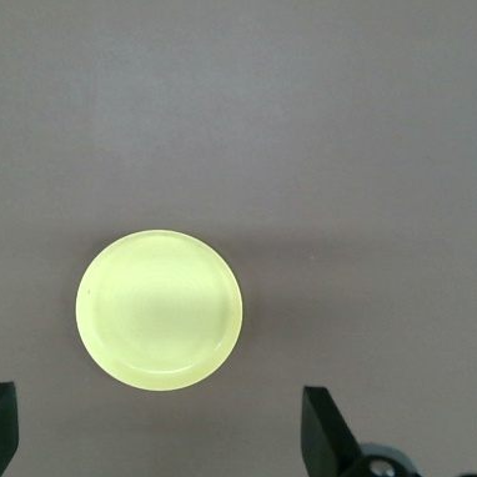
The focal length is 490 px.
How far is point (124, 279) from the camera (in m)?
0.546
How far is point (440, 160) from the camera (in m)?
0.534
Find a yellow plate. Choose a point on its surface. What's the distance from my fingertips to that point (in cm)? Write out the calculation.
Where the fingertips would meet: pixel (163, 396), depth: about 16.4 cm
Yellow plate: pixel (160, 310), depth: about 55.1 cm
Ahead = object depth - fingertip depth = 55.1 - 16.4 = 38.7 cm
Right of the fingertips: about -2.9 cm
Down from the fingertips: about 4.3 cm
Straight-line distance = sqrt(ahead^2 + right^2 + down^2) = sqrt(38.7^2 + (-2.9)^2 + 4.3^2) = 39.0 cm
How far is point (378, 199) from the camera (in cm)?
53.9
